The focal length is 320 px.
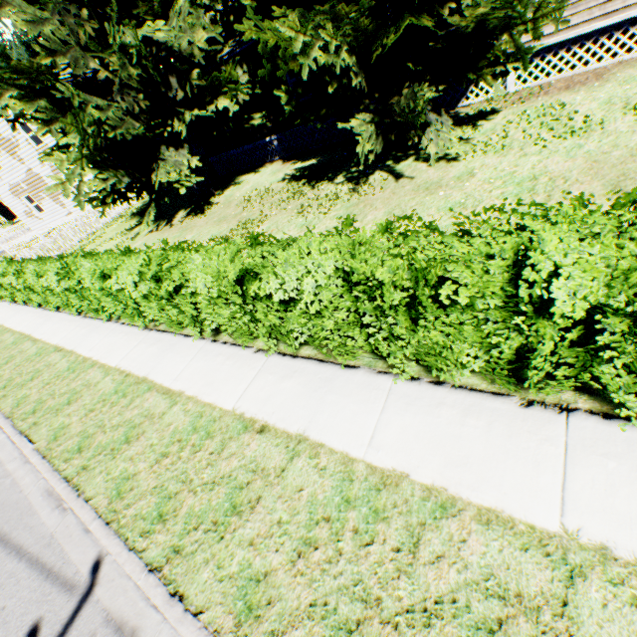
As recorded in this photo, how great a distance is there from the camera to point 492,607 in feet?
7.79

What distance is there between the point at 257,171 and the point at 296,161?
2606 millimetres

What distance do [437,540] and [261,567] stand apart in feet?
5.67

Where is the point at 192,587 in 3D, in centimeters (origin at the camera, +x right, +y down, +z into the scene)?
(-129, 275, 326)

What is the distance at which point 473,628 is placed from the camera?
7.67 feet

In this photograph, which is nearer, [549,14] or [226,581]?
[226,581]

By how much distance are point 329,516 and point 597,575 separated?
2128 mm

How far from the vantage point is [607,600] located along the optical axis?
2.20 m

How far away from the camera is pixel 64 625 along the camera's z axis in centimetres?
359

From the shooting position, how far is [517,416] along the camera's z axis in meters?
3.26

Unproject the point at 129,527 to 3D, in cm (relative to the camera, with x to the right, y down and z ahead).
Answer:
(-239, 265, 404)

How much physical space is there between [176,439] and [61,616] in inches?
84.2

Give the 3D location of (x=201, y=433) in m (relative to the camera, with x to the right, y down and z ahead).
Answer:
(-1.73, 1.70, 4.72)

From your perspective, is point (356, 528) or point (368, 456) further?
point (368, 456)

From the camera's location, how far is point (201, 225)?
13.0 m

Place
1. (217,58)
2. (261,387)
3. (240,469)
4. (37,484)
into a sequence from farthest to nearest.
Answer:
(217,58), (37,484), (261,387), (240,469)

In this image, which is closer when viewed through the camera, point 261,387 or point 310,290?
point 310,290

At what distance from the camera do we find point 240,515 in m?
3.61

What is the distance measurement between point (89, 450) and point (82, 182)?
37.0 ft

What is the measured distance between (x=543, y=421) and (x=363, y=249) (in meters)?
2.48

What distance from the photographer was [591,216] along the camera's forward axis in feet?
8.51

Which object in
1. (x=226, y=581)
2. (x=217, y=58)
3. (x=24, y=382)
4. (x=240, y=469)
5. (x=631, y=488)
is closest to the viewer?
(x=631, y=488)

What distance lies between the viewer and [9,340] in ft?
37.3
